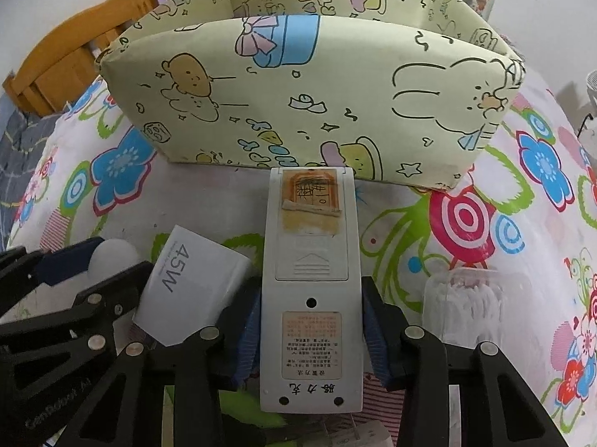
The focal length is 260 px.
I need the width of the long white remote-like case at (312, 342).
4.2 cm.
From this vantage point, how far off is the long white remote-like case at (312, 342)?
9.6 cm.
